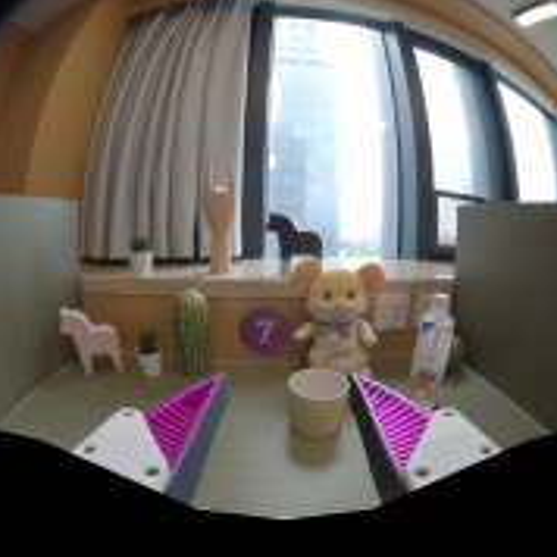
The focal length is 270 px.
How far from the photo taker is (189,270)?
2.381 feet

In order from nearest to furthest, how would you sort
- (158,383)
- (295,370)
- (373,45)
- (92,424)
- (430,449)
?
(430,449)
(92,424)
(158,383)
(295,370)
(373,45)

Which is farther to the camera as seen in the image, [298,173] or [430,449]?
[298,173]

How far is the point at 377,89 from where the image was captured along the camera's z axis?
1.13m

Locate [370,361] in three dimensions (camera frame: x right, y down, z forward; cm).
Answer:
(22.7, 20.7, 63.2)

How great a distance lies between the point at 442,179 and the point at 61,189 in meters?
1.74

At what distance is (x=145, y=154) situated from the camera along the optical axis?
2.613 ft

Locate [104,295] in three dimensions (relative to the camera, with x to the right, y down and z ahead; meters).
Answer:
(-0.449, 0.047, 0.604)

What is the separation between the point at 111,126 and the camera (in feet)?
2.48

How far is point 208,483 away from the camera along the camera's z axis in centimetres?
27.2

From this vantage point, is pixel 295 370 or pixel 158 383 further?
pixel 295 370

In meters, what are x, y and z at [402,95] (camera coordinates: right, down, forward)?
(0.631, -0.939, 1.064)

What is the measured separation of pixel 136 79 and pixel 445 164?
1539 mm

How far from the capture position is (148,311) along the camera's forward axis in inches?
24.17

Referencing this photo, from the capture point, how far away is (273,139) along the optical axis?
114.3cm

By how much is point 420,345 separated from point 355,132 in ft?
3.74

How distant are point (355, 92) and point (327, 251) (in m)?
0.86

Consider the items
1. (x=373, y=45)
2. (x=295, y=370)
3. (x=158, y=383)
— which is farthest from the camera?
(x=373, y=45)

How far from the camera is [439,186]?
3.860 feet

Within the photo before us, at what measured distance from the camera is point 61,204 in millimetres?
479

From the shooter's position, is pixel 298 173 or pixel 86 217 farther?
pixel 298 173

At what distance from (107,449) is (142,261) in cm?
61.3

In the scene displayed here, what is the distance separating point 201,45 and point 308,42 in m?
0.62
